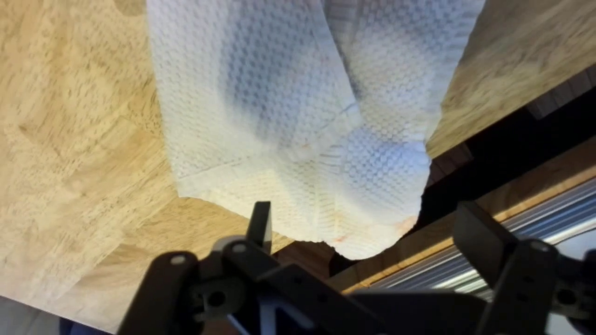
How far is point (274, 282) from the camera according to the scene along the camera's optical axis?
9.0 centimetres

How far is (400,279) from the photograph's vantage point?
392mm

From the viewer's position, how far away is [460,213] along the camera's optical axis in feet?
0.507

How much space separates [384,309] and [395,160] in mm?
135

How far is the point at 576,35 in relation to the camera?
17.7 cm

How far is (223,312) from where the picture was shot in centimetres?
11.6

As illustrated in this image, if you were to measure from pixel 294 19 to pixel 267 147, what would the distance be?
69 millimetres

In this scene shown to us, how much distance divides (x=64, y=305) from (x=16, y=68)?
28.7 centimetres

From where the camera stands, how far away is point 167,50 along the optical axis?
0.530 feet

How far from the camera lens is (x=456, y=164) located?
1.348 feet

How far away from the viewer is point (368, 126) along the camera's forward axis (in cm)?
21.2

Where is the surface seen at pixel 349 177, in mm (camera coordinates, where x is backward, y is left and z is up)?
(-207, -30, -5)

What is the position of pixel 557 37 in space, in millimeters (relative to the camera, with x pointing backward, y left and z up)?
(-178, -134, 69)

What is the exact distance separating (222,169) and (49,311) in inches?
12.81

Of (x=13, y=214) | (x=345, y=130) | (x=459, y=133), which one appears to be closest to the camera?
(x=345, y=130)

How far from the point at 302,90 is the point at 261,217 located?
2.79 inches

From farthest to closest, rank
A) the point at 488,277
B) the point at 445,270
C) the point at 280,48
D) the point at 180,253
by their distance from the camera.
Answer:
the point at 445,270
the point at 280,48
the point at 488,277
the point at 180,253

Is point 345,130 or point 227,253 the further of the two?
point 345,130

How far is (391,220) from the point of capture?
23.7cm

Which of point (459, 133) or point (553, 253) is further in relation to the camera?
point (459, 133)

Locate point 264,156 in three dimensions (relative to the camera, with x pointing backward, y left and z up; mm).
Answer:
(-196, 21, 8)

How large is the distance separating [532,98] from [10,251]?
425 millimetres

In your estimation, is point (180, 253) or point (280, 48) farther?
point (280, 48)
